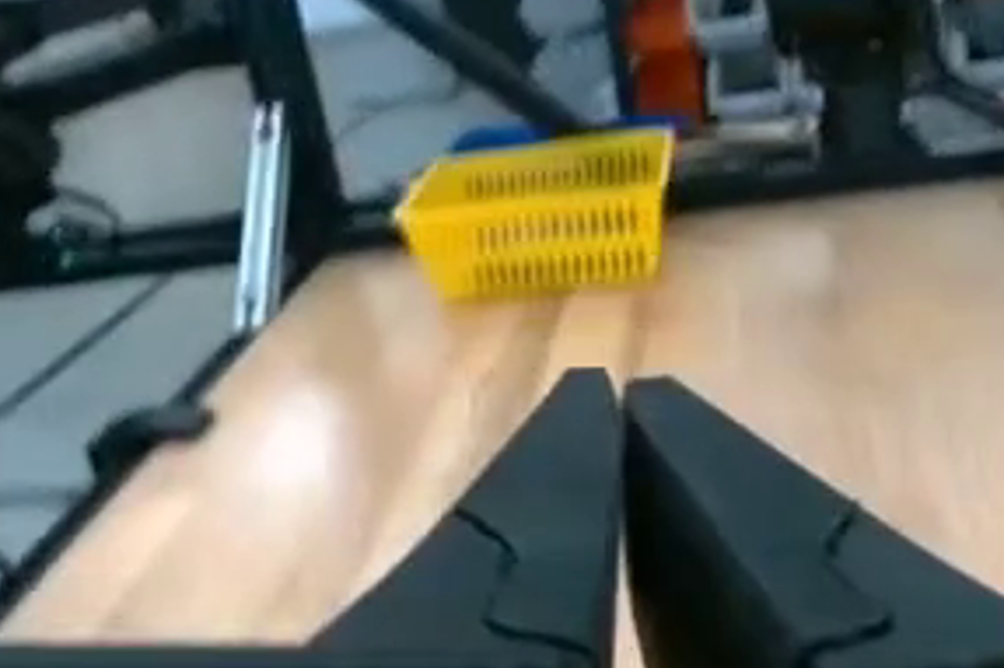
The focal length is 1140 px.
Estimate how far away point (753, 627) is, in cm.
6.7
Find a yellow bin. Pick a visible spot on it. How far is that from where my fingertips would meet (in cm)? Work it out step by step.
Where the fingertips would meet: pixel (606, 421), depth ≈ 10.9 cm
Yellow bin: pixel (529, 218), depth ≈ 62.2 cm
Ahead = object depth - fingertip depth = 62.2 - 10.9 = 51.3 cm
Right of the fingertips ≈ 0.8 cm
Down from the fingertips ≈ -2.3 cm
Distance = √(ahead² + right² + down²) = √(51.3² + 0.8² + (-2.3)²) = 51.4 cm
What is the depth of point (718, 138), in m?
0.781
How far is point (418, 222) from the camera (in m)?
0.636
